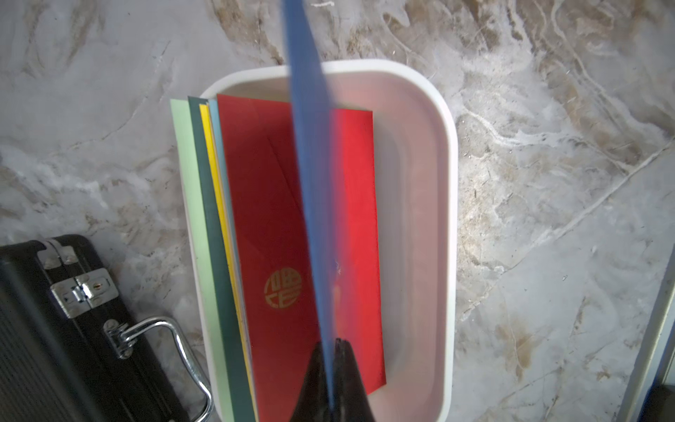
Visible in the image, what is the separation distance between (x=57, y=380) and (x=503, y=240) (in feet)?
1.184

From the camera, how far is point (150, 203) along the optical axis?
0.703ft

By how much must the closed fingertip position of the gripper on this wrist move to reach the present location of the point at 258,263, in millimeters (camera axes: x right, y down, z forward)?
(-45, -25, 48)

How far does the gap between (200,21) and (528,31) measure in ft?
0.832

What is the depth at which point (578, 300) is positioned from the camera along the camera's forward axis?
0.209 meters

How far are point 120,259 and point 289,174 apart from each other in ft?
0.661

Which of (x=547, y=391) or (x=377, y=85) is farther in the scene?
(x=547, y=391)

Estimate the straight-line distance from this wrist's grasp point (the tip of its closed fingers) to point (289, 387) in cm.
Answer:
9.2

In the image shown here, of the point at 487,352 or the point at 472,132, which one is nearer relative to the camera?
the point at 472,132

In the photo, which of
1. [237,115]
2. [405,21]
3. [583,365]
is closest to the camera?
[237,115]

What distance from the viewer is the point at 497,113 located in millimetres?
188

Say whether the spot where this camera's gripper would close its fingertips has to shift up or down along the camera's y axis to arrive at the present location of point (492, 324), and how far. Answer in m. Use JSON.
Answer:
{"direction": "down", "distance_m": 0.039}

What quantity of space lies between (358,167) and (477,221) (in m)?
0.116

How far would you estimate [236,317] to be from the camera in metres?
0.149

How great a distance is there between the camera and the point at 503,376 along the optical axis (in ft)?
0.733

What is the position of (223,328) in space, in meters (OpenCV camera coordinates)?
(-0.070, 0.065, 0.150)

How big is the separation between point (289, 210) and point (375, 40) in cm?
14.4

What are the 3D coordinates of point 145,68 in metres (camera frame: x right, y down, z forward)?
(-0.156, -0.118, 0.197)

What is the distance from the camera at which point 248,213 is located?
138 mm

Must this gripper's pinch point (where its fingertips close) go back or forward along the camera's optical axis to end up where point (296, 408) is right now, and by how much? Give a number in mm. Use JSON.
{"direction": "back", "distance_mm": 33}

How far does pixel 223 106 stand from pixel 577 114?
25.7 centimetres

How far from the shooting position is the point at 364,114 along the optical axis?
166mm

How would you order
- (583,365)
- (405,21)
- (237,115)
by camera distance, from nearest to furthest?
(237,115), (405,21), (583,365)

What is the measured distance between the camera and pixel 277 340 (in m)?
0.153

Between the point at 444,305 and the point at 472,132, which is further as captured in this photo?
the point at 472,132

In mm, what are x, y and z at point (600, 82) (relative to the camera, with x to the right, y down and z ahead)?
(204, -98, 181)

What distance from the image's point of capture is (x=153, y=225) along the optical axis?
0.217 m
